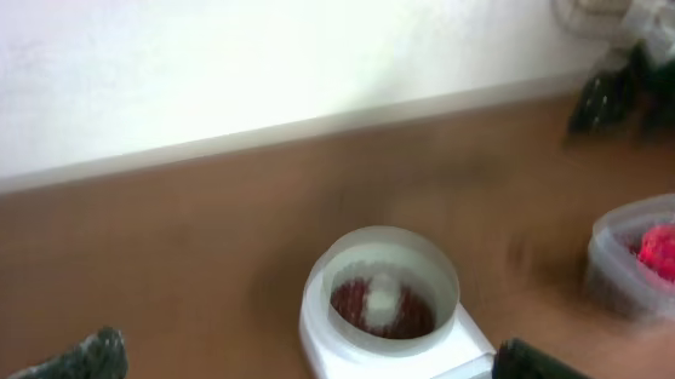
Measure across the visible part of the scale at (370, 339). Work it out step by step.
Physical span ≈ 16.9 cm
Opposite edges: (304, 349), (475, 325)
Apparent span = √((475 - 304)² + (349 - 325)²) = 173 px
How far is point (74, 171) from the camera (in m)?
0.566
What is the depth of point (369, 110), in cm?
68.7
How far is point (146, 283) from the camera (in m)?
0.436
